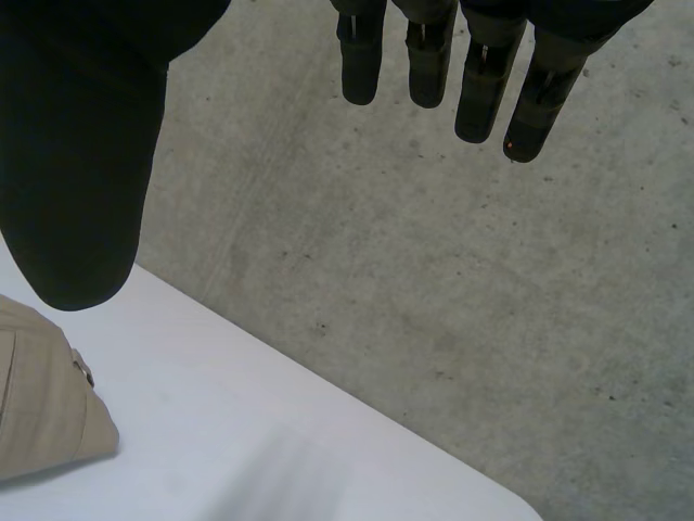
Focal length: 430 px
- How far away does the shorts at <43, 407> sit from the point where this was shot (cm)?
- About 31.1 cm from the camera.
- How far away does the surface at <633, 404> sit from the point where this was shot (cm)?
- About 62.5 cm from the camera.
- How far away does the surface at <158, 422> sit from the point where this was shot (cm)?
- About 44.3 cm from the camera.
